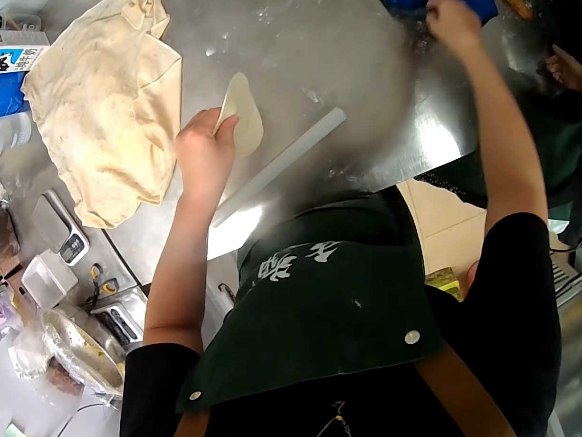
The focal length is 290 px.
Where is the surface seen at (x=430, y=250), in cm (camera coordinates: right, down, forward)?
(76.2, 16.7, 144.8)

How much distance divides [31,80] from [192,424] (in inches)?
32.08

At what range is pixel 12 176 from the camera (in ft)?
1.900

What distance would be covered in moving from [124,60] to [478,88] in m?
0.615

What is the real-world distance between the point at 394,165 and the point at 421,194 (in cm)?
90.6

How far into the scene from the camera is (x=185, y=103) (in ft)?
1.617

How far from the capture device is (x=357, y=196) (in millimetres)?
532

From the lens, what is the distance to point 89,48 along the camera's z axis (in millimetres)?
409

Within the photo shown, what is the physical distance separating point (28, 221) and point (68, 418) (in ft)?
2.502

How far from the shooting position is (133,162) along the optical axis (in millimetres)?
526

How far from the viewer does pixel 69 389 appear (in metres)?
0.716

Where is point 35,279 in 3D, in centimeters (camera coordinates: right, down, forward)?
(-85.1, 19.9, 68.3)

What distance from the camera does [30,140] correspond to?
20.65 inches

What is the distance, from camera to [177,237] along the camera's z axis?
334 millimetres

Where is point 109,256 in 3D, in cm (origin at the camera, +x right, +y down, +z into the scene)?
(-46.0, 9.5, 63.6)

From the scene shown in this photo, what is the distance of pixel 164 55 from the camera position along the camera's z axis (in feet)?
1.466

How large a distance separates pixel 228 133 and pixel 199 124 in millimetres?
44
